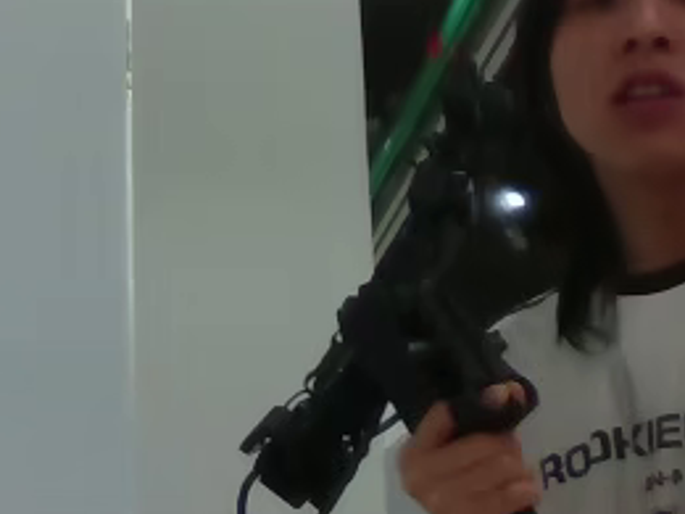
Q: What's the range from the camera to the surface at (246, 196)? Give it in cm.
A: 192.6 centimetres
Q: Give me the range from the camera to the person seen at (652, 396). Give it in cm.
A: 105.6 centimetres
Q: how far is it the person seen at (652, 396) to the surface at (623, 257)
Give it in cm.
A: 10.5 centimetres
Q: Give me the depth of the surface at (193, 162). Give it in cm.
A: 192.9 centimetres
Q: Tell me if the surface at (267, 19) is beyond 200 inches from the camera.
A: Nope
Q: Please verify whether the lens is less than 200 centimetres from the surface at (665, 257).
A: Yep
